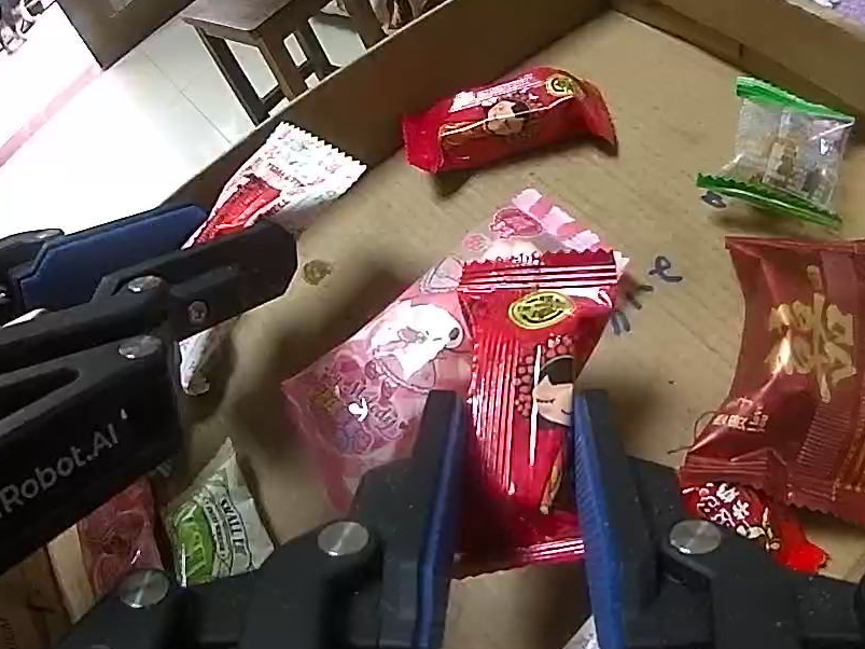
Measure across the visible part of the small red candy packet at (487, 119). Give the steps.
Actual span: about 6.7 cm
Edge pixels: (403, 131), (606, 104)
Span in pixels = sqrt((606 - 403)^2 + (131 - 104)^2) = 205 px
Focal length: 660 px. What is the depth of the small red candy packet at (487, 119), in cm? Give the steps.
Distance from the camera = focal length * actual span / span in pixels = 660 * 6.7 / 205 = 21.6 cm
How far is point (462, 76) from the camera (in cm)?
23.3
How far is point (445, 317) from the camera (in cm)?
15.9
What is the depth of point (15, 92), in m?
2.678
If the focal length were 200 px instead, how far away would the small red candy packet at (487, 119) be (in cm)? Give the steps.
Distance from the camera = focal length * actual span / span in pixels = 200 * 6.7 / 205 = 6.5 cm
